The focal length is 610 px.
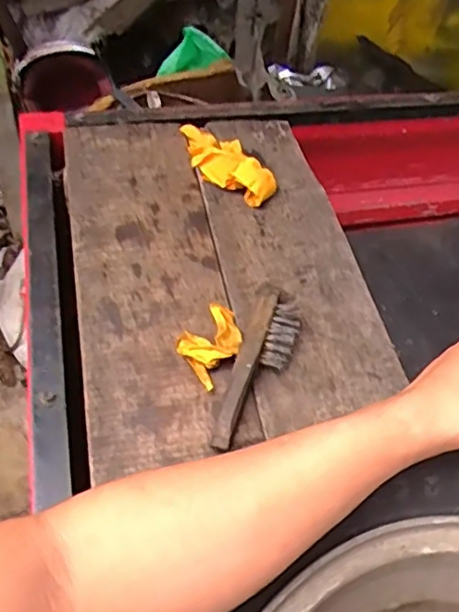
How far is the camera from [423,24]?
1.649 m

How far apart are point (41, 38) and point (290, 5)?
0.654 m

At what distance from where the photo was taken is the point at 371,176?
123.7cm

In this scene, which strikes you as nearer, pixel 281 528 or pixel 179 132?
pixel 281 528

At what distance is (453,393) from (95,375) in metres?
0.385

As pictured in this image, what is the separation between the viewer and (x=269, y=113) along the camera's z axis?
3.427 ft

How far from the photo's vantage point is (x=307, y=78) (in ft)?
4.785

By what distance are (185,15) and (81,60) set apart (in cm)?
32.8

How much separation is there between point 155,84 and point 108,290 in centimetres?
82.0

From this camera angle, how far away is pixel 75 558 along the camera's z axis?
0.307 meters

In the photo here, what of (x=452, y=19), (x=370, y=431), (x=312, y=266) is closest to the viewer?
(x=370, y=431)

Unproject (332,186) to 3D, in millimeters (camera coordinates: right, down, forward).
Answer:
(209, -240, 1229)

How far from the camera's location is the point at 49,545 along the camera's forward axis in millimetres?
305

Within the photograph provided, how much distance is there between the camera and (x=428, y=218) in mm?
1299

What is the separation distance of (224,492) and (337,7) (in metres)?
1.549

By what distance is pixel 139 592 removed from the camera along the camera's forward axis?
302 mm

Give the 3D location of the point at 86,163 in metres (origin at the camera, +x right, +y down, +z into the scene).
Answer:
(-0.186, -0.185, 0.824)

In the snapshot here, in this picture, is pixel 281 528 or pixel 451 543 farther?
pixel 451 543

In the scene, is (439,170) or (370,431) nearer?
(370,431)

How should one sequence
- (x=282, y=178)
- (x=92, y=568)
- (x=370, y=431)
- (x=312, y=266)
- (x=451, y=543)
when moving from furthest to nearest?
(x=282, y=178), (x=312, y=266), (x=451, y=543), (x=370, y=431), (x=92, y=568)

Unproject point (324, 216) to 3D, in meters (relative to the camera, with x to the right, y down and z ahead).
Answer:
(0.126, -0.118, 0.802)

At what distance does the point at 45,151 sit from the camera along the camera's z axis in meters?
0.918

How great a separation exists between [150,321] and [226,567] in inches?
15.42
